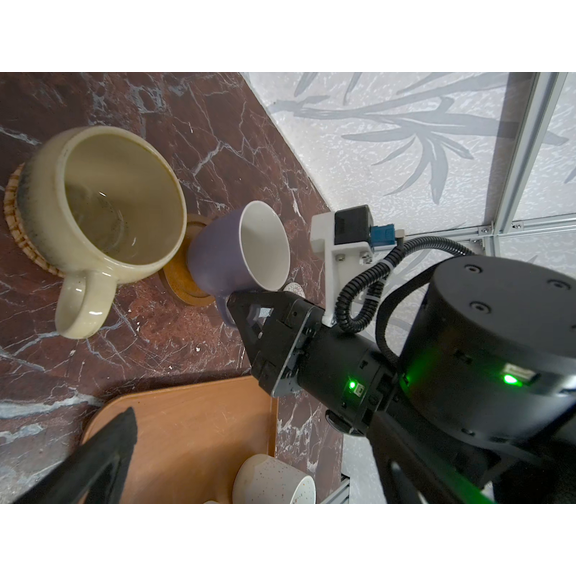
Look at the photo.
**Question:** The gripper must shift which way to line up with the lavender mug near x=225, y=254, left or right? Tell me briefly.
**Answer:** Pretty sure it's left.

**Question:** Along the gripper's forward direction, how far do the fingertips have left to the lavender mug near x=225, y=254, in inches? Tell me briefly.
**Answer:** Roughly 6.1 inches.

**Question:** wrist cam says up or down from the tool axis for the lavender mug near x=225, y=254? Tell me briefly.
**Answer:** Go up.

